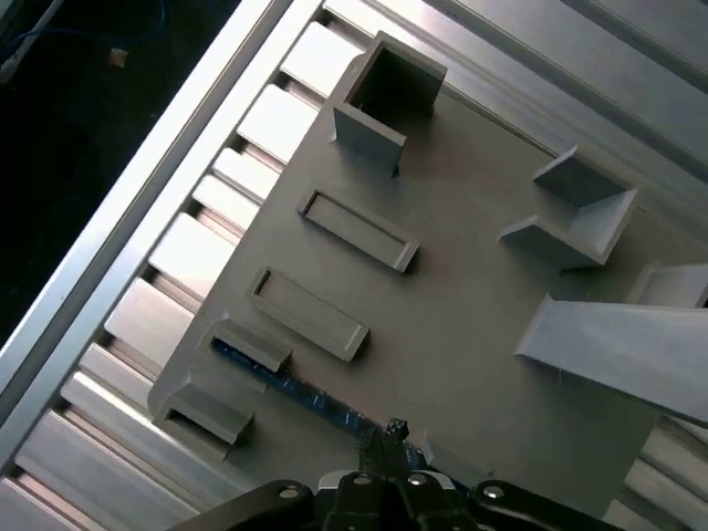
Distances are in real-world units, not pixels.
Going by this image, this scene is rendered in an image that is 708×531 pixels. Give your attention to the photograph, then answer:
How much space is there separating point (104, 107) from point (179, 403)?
3.554 feet

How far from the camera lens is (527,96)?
220 mm

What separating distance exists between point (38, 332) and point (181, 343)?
75 millimetres

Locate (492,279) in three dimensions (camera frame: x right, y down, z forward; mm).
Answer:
(67, 4, 211)

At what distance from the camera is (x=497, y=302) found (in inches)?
8.28

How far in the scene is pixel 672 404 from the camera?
10.4 cm

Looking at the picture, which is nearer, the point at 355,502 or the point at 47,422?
the point at 355,502

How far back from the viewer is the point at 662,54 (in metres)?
0.22

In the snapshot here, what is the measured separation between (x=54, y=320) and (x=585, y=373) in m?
0.24

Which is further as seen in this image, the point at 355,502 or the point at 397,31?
the point at 397,31

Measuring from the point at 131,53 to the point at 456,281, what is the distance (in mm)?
1137

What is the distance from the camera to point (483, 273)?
8.29 inches

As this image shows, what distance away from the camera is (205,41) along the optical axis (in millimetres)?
1034

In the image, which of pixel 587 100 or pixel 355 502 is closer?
pixel 355 502

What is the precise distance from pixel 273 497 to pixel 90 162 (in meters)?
1.14

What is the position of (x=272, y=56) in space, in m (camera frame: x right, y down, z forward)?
(-0.041, -0.110, 0.223)

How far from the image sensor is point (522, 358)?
0.21 metres

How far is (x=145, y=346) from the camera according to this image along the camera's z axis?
217 mm

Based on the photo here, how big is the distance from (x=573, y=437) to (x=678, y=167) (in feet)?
0.48

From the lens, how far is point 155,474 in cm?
21.5

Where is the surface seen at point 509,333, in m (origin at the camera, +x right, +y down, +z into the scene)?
(0.075, 0.030, 0.210)
